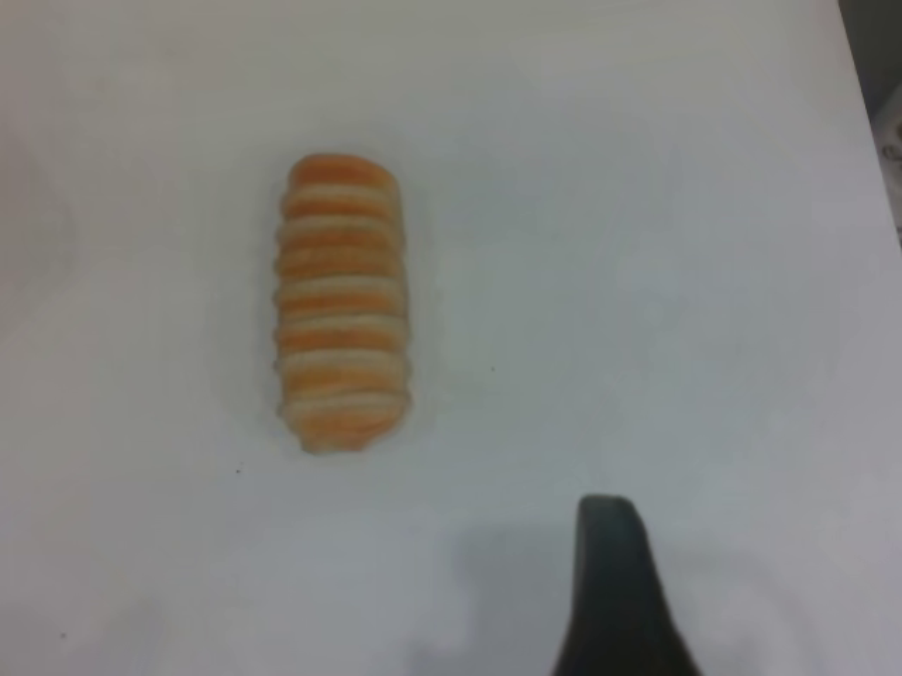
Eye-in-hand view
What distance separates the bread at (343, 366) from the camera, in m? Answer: Approximately 0.385 m.
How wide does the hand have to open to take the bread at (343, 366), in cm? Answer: Approximately 6.1 cm.
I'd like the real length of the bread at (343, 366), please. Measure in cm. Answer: Approximately 14.3 cm.
